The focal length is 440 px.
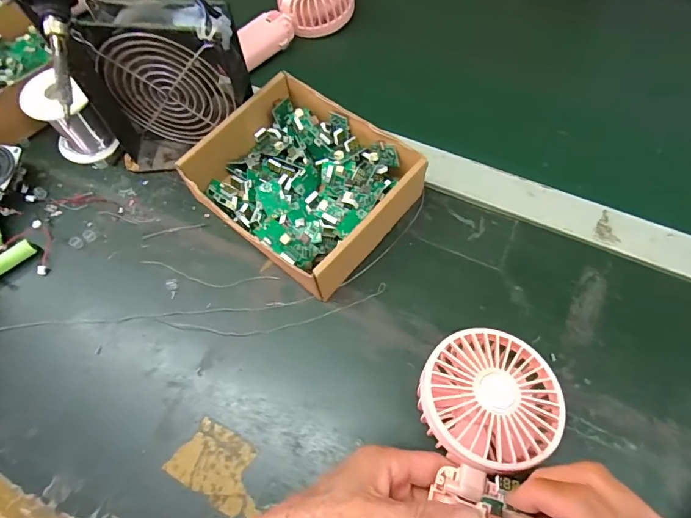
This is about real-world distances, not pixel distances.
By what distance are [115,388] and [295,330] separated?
146 millimetres

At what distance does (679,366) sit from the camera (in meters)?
0.325

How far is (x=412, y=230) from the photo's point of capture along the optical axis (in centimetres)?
38.1

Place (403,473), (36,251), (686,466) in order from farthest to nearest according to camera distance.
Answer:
(36,251), (686,466), (403,473)

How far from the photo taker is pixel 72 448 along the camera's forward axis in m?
0.320

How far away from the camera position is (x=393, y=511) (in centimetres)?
22.8

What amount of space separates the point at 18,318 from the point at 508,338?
0.399 m

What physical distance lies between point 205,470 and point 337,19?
47.1 centimetres

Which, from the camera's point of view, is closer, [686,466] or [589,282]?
[686,466]

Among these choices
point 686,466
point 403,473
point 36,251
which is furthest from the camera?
point 36,251

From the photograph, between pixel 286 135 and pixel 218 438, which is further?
pixel 286 135

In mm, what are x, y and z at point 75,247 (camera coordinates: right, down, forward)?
(-242, -11, 391)

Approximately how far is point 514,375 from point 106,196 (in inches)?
15.02

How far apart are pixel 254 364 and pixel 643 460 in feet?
0.930

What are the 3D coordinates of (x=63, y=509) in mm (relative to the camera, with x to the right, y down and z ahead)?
(-194, 172, 301)

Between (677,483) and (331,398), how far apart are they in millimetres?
240

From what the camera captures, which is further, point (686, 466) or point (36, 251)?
point (36, 251)

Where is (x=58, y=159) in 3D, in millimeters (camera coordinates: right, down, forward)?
(-287, -99, 436)

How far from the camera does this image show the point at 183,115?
1.318ft

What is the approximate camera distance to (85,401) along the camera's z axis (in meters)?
0.334

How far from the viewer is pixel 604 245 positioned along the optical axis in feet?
1.189

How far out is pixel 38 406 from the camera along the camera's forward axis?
33.5cm

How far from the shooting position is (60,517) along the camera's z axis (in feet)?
0.979
